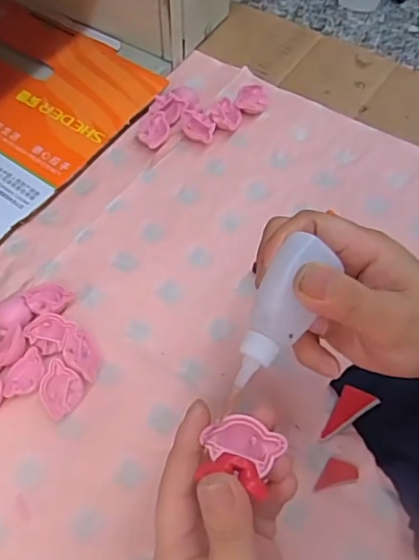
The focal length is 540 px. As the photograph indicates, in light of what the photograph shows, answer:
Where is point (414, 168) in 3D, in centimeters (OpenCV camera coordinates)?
(16.5, -9.1, 46.8)

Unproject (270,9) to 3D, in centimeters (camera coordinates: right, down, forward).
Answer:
(6.2, -29.0, 59.3)

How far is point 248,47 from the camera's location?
0.547 m

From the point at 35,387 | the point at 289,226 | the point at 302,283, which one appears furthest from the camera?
the point at 35,387

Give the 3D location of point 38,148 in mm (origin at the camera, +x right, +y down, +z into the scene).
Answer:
(-150, -115, 459)

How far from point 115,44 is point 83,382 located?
351mm

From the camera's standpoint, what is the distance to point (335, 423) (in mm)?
359

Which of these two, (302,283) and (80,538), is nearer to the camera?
(302,283)

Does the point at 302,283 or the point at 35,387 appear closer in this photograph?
the point at 302,283

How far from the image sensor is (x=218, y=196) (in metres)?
0.454

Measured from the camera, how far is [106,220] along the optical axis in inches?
17.08

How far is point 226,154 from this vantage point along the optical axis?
47.8 cm

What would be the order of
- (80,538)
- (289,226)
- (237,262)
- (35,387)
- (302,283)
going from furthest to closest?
(237,262) → (35,387) → (80,538) → (289,226) → (302,283)

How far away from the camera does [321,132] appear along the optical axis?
0.496m

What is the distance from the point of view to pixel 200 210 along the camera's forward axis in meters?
0.447

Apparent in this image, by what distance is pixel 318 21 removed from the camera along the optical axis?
0.586 metres

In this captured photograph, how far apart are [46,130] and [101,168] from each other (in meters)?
0.066

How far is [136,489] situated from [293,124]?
338 mm

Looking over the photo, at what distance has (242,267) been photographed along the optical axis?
423 mm

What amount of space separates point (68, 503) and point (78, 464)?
2.3 cm

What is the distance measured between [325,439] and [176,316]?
0.129 meters

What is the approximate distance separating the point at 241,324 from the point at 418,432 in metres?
0.130
